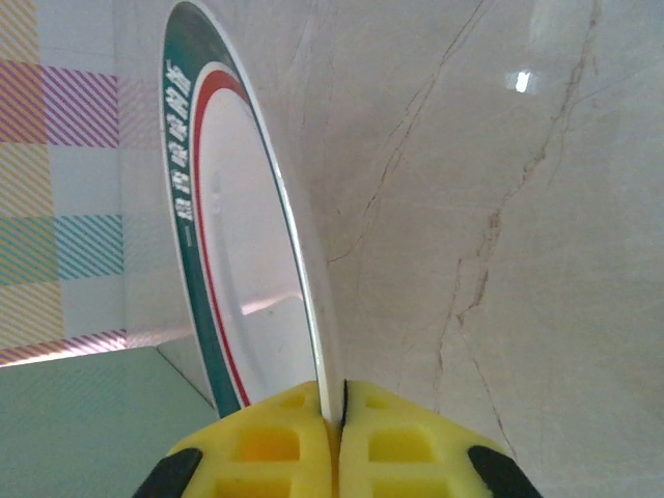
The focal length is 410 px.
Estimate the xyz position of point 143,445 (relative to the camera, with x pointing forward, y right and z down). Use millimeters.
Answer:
(262, -119, 127)

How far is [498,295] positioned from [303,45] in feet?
0.453

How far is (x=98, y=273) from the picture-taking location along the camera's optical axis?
55.9 cm

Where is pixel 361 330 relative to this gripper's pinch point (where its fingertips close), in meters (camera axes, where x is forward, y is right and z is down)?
(0.073, 0.013, -0.003)

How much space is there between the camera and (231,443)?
6.5 cm

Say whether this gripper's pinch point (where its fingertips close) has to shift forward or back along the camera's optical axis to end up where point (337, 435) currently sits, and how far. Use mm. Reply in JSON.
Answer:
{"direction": "back", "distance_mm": 24}

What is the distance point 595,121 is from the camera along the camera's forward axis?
0.308ft

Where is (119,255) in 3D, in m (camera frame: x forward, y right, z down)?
(0.568, -0.290, 0.007)

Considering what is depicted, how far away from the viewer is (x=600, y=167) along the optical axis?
9.4cm

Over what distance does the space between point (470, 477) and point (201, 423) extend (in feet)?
0.915

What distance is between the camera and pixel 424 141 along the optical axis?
13.4 centimetres

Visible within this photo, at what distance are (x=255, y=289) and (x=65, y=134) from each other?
17.89 inches

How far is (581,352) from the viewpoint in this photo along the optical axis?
0.324 ft

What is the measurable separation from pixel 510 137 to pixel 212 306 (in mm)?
161

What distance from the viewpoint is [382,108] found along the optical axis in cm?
14.8

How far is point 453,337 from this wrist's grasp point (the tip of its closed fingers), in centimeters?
5.3

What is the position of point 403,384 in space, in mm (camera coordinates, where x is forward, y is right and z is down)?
(148, 28, 49)

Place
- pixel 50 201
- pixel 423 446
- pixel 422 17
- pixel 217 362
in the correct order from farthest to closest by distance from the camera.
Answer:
pixel 50 201
pixel 217 362
pixel 422 17
pixel 423 446

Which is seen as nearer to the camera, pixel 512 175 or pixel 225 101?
pixel 512 175

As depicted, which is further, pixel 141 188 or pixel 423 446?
pixel 141 188

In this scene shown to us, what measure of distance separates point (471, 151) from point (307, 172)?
0.086m

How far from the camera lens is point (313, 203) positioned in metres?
0.187

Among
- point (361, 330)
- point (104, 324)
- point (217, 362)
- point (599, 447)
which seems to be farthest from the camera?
point (104, 324)

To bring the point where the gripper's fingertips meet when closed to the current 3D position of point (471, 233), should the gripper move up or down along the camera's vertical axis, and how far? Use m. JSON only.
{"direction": "up", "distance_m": 0.040}

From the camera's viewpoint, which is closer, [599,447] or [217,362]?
[599,447]

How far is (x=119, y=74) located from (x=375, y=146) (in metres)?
0.458

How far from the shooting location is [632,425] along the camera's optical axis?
3.60 inches
